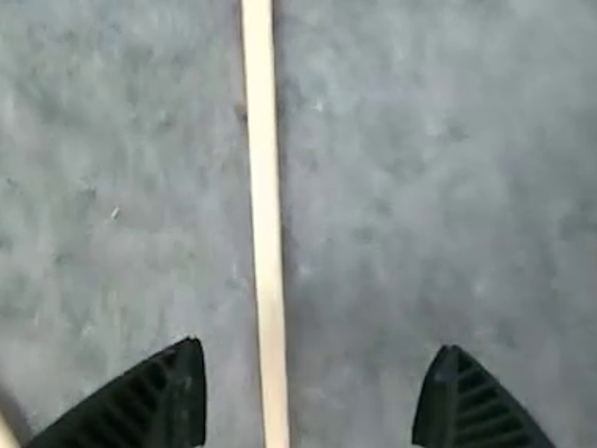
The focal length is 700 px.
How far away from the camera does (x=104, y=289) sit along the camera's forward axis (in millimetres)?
157

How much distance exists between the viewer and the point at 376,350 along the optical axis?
172 millimetres

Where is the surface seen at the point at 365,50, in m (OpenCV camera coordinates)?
(0.014, -0.037, 0.155)

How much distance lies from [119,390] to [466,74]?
0.102 meters

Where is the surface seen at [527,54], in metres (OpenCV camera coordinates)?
(0.051, -0.038, 0.162)

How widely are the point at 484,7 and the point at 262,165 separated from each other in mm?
59

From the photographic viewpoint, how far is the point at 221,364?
0.545ft

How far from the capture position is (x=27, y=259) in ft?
0.502

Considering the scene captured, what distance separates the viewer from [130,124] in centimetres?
15.0

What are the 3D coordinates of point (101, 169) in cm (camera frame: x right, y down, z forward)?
(-4.3, -1.2, 15.1)

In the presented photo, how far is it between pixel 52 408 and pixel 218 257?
5.3 centimetres

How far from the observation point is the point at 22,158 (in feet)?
0.486

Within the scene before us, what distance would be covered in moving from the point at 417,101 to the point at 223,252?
0.055 m

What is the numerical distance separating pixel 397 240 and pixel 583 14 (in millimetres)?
64

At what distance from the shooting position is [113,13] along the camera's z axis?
14.5 centimetres

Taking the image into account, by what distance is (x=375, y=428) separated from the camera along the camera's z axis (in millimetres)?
177

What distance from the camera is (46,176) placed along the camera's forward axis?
0.491 feet

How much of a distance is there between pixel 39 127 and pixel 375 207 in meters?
0.075
